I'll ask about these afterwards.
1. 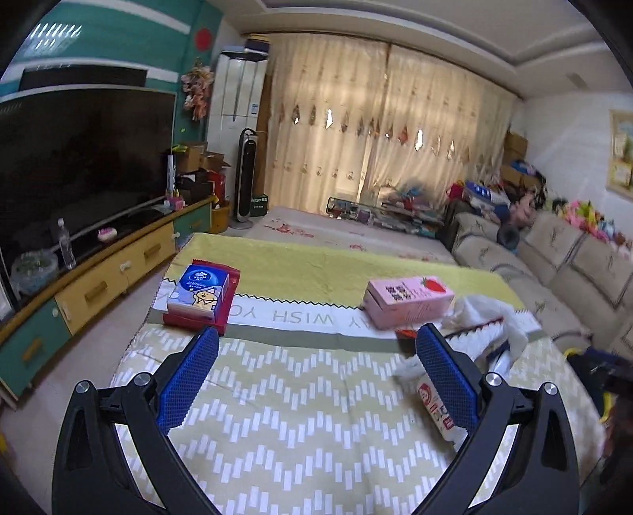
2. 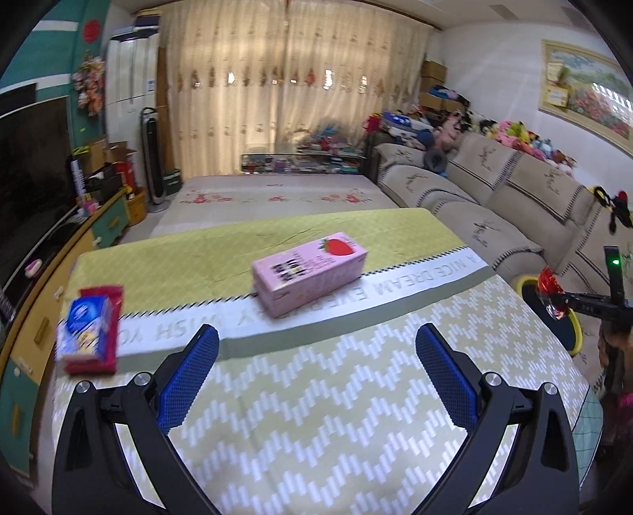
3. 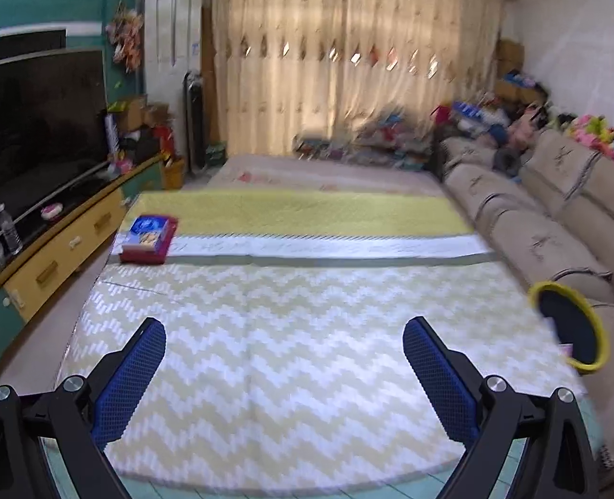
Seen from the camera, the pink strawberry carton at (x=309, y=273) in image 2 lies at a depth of 23.4 cm.
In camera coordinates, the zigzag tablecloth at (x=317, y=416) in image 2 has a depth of 15.8 cm.
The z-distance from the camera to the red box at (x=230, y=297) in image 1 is 27.6 cm.
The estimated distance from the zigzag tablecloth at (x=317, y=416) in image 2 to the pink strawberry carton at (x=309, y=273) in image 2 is 13.0 cm.
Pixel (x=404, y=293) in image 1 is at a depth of 27.8 cm.
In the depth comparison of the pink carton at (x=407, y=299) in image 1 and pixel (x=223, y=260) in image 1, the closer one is the pink carton at (x=407, y=299) in image 1.
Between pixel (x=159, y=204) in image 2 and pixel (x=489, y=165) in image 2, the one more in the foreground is pixel (x=489, y=165) in image 2.
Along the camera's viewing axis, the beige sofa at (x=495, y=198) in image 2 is 140.2 cm out.
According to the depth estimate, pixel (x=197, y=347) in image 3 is 25.2 cm from the camera.
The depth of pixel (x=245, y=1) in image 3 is 196.6 cm.
